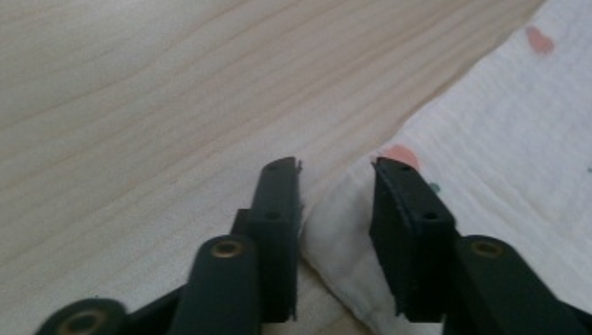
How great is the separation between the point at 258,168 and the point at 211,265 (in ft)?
0.185

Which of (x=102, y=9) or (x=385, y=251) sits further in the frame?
(x=102, y=9)

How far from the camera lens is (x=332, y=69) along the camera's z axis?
0.140 metres

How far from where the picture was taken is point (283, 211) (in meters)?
0.076

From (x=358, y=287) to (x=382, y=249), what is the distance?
0.074 ft

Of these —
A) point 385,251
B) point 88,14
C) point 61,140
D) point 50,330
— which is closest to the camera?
point 50,330

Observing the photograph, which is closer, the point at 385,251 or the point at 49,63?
the point at 385,251

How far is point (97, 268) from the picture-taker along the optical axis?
99mm

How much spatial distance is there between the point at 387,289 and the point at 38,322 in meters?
0.086

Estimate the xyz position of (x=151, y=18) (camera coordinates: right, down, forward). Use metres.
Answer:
(-0.053, -0.054, 0.136)

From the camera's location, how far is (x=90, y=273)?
3.87 inches

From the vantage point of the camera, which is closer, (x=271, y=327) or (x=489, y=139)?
(x=271, y=327)

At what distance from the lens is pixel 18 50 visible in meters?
0.122

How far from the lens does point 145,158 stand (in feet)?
0.373

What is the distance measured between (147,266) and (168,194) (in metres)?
0.021

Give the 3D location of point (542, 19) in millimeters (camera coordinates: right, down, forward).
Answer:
(117, -70, 174)

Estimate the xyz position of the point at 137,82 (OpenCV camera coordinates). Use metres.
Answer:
(-0.052, -0.028, 0.124)

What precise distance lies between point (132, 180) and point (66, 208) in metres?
0.018

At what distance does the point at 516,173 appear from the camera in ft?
0.440

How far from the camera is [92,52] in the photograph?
12.6cm

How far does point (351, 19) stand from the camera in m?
0.153

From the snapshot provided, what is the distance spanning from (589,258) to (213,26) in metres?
0.155

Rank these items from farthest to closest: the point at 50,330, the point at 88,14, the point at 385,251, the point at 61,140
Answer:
the point at 88,14 > the point at 61,140 > the point at 385,251 > the point at 50,330
